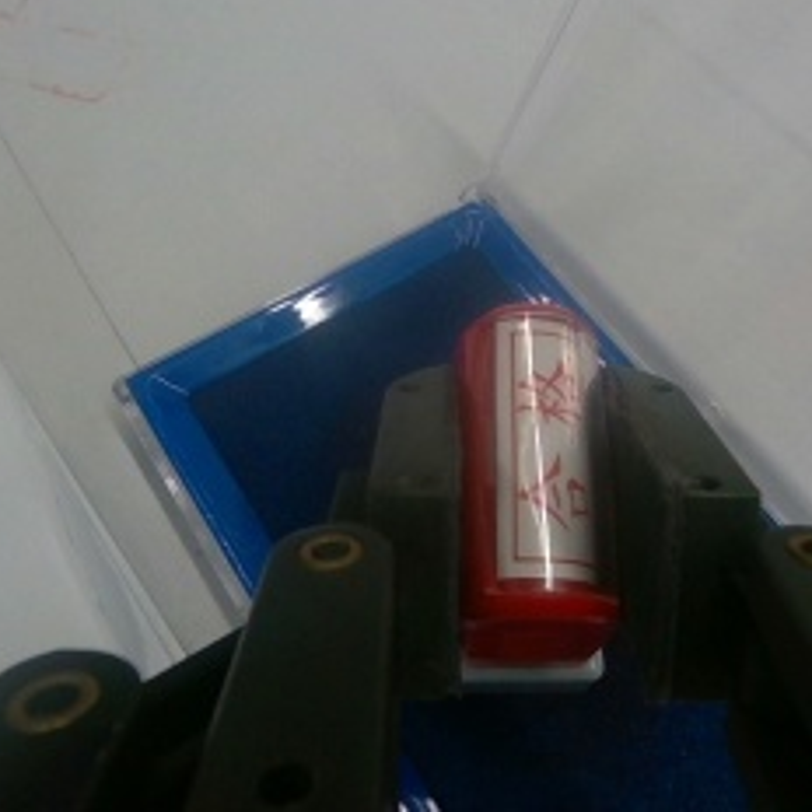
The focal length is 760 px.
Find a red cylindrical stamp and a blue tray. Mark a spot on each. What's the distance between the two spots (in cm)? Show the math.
Red cylindrical stamp: pixel (537, 600), depth ≈ 8.3 cm
Blue tray: pixel (253, 407), depth ≈ 14.0 cm
Offset in the image plane ≈ 5.0 cm
Depth offset = 14.0 − 8.3 = 5.7 cm
Distance = √(offset in the image plane² + depth offset²) = √(5.0² + 5.7²) = 7.6 cm
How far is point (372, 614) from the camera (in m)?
0.062
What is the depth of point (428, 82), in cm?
20.7
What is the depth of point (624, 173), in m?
0.196
